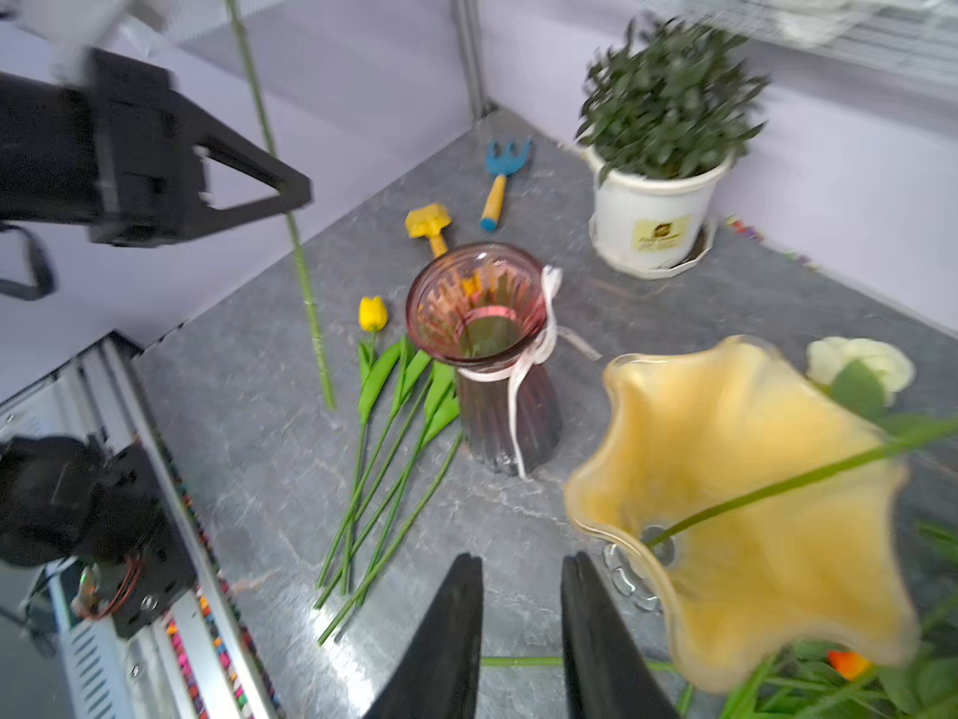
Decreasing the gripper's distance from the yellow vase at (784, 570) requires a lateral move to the right.
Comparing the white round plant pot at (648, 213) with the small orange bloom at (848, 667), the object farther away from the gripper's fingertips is the white round plant pot.
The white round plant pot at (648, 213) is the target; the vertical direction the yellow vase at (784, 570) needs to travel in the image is up.
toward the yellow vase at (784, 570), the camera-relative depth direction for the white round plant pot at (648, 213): closer
